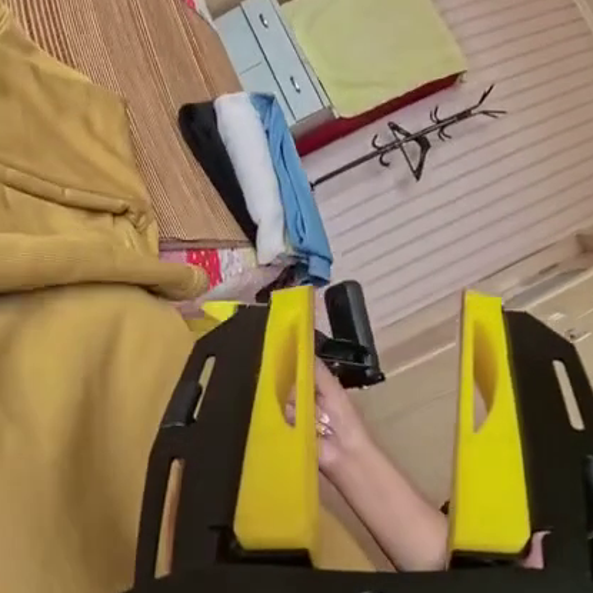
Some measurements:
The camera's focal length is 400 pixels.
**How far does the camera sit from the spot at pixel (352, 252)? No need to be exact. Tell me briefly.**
The camera is 2.9 m from the spot at pixel (352, 252).

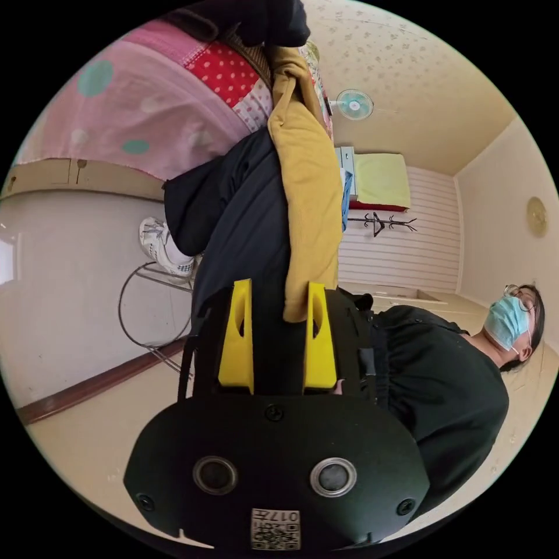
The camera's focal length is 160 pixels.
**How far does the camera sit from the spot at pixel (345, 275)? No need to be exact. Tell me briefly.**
The camera is 3.0 m from the spot at pixel (345, 275).

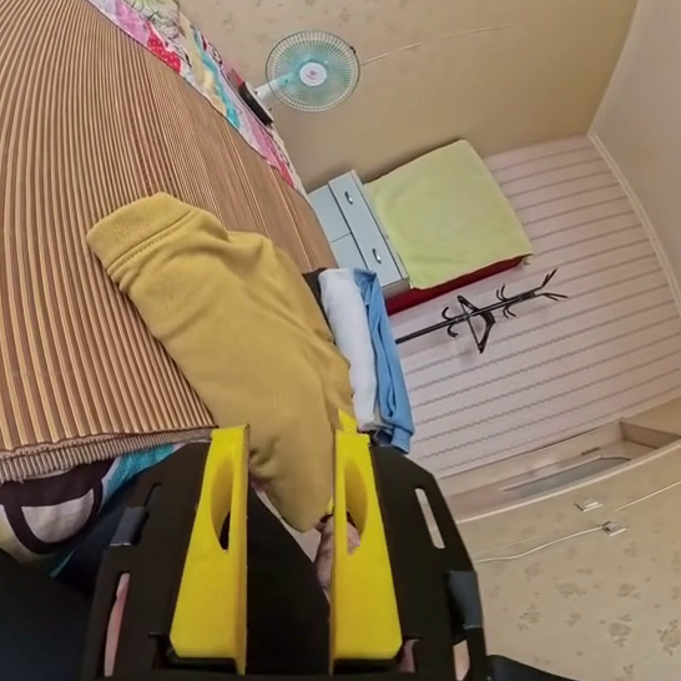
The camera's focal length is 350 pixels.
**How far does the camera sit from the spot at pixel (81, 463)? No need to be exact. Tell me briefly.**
The camera is 0.2 m from the spot at pixel (81, 463).

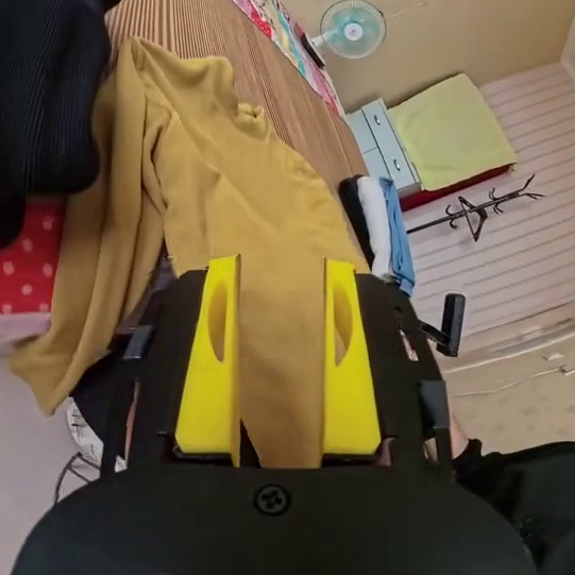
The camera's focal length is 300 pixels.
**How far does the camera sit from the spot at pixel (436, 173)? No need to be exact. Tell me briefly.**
The camera is 2.4 m from the spot at pixel (436, 173).

